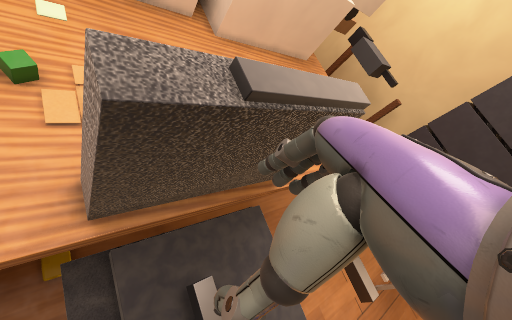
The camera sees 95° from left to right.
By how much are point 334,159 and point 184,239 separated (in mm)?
632

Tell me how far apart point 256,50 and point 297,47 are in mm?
267

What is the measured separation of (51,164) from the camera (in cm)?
46.0

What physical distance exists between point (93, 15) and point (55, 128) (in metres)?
0.415

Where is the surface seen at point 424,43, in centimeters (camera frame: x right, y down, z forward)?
(160.5, -111.0, 225.4)

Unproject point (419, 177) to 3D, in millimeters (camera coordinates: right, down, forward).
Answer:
(43, 5, 62)

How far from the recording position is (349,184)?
7.9 centimetres

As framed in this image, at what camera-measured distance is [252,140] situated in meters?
0.412

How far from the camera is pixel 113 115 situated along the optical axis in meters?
0.225

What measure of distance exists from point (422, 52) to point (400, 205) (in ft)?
9.526

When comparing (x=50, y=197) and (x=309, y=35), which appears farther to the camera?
(x=309, y=35)

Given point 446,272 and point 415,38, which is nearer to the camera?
point 446,272

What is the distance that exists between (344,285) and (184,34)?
6.047ft

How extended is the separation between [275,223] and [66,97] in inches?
54.14

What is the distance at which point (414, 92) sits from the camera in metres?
2.356

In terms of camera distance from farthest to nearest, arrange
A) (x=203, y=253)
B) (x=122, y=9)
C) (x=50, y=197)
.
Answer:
(x=122, y=9) > (x=203, y=253) > (x=50, y=197)

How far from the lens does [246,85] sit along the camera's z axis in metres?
0.303

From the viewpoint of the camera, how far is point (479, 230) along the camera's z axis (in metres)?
0.048

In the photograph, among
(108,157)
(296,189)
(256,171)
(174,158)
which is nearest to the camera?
(296,189)

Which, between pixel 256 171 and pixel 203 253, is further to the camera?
pixel 203 253

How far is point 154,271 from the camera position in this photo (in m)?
0.571

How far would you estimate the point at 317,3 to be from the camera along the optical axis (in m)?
1.051

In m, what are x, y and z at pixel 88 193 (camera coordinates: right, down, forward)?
(-0.269, 0.054, 0.380)
